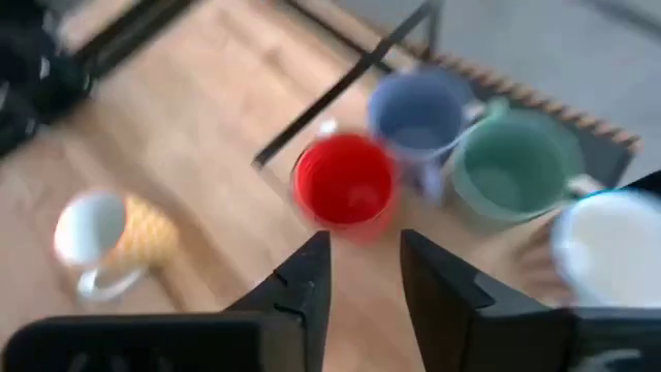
| the white mug at [610, 248] z-depth | 22 cm |
| front-most of the spot at pixel [254, 69], the spot at pixel [523, 189] | the spot at pixel [523, 189] |
| depth reading for the spot at pixel [372, 242] | 36 cm |
| the white mug at [610, 248] to the spot at pixel [254, 69] dist | 49 cm |
| the spot at pixel [325, 190] distance to camera | 31 cm |
| true distance the spot at pixel [61, 141] to the spot at pixel [372, 242] | 53 cm |
